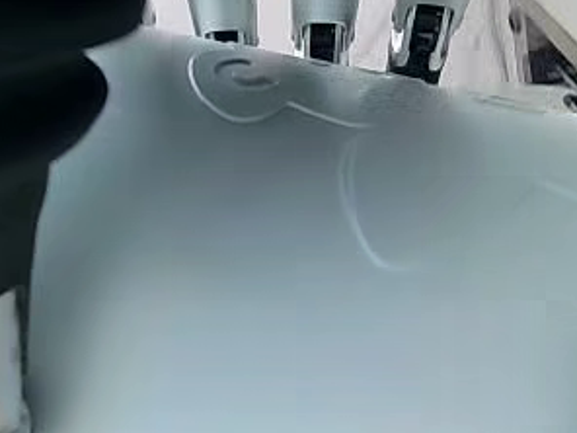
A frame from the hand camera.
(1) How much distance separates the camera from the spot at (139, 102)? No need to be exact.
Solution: approx. 4 inches
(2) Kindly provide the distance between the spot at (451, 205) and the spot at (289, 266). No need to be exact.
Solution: approx. 1 inch
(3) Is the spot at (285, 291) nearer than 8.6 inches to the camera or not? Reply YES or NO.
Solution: YES
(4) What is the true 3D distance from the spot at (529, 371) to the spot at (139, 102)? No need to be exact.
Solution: approx. 3 inches
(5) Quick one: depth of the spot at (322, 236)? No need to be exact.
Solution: approx. 4 inches
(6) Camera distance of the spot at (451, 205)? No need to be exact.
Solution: approx. 4 inches
